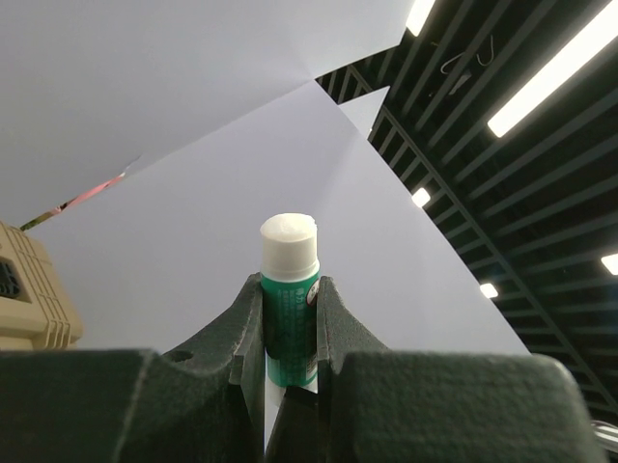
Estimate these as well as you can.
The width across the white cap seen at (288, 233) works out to 16mm.
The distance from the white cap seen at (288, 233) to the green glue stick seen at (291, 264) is 10mm.
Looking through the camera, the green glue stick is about 115mm away.
